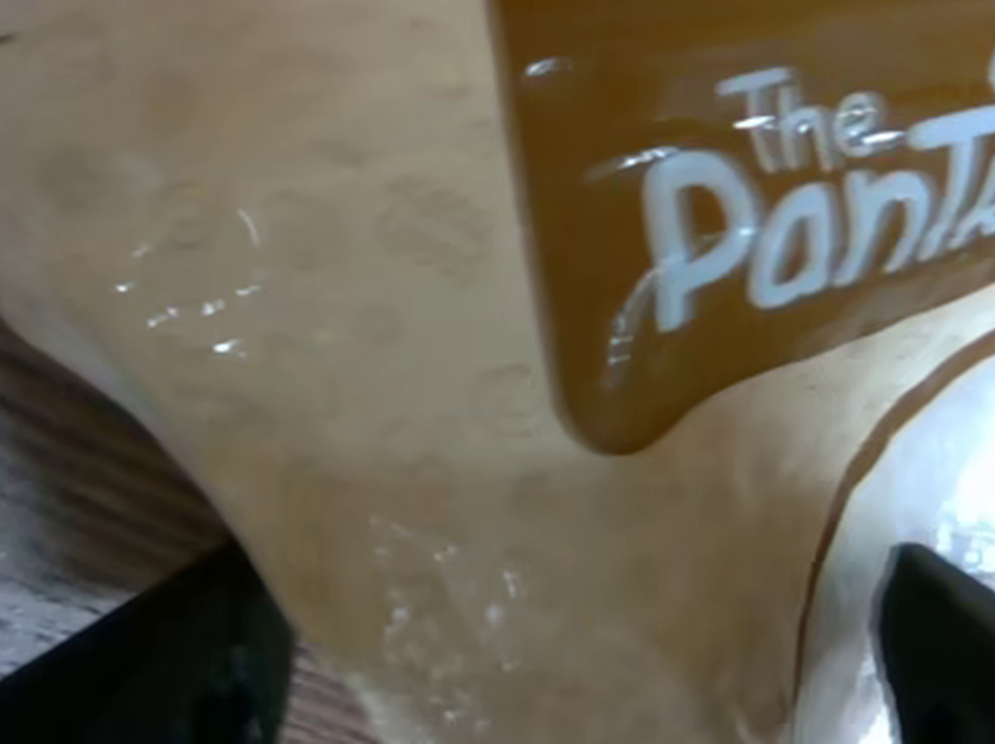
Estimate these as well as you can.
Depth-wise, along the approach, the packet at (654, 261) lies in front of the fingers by 6 mm.
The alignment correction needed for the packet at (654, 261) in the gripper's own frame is 9 mm to the right and 38 mm up.
